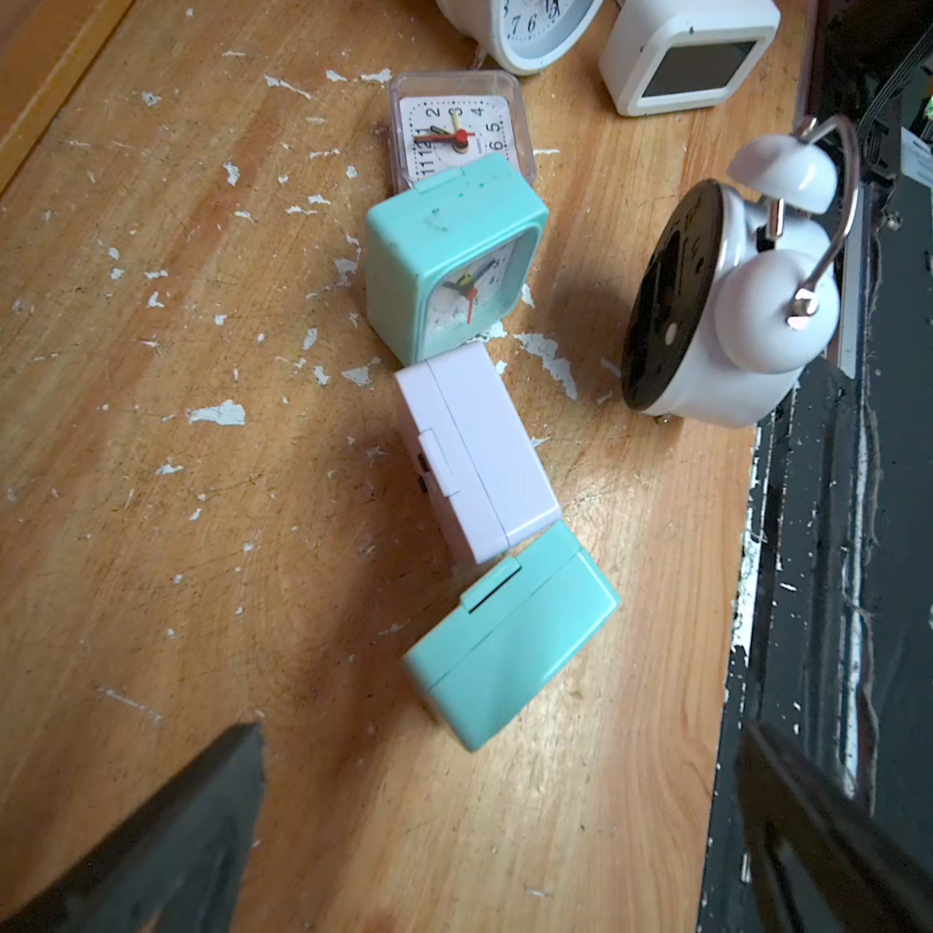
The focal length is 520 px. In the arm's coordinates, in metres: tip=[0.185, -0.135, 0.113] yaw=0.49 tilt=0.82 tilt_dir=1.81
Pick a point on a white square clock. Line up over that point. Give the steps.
White square clock: pixel (679, 56)
Where the gripper would land: (449, 714)
Error right in the image ≈ 0.118 m
Error up in the image ≈ 0.286 m
Image right, in the arm's axes = (cos(yaw), sin(yaw)) = (cos(0.49), sin(0.49)) = (0.882, 0.471)
Image up, in the arm's axes = (-sin(yaw), cos(yaw)) = (-0.471, 0.882)
Move = error right * image right + error up * image up = 0.118 * (0.882, 0.471) + 0.286 * (-0.471, 0.882) = (-0.031, 0.308) m
New position = tip + move = (0.185, -0.135) + (-0.031, 0.308) = (0.154, 0.173) m
Length of the move = sqrt((-0.031)^2 + 0.308^2) = 0.310 m
Lined up before moving (within 0.02 m)? 0.310 >= 0.02, so no
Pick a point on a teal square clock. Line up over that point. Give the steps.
Teal square clock: pixel (456, 235)
Where the gripper would land: (449, 714)
Error right in the image ≈ -0.002 m
Error up in the image ≈ 0.137 m
Image right, in the arm's axes = (cos(yaw), sin(yaw)) = (cos(0.49), sin(0.49)) = (0.882, 0.471)
Image up, in the arm's axes = (-sin(yaw), cos(yaw)) = (-0.471, 0.882)
Move = error right * image right + error up * image up = -0.002 * (0.882, 0.471) + 0.137 * (-0.471, 0.882) = (-0.066, 0.120) m
New position = tip + move = (0.185, -0.135) + (-0.066, 0.120) = (0.119, -0.015) m
Length of the move = sqrt((-0.066)^2 + 0.120^2) = 0.137 m
Lined up before moving (within 0.02 m)? 0.137 >= 0.02, so no
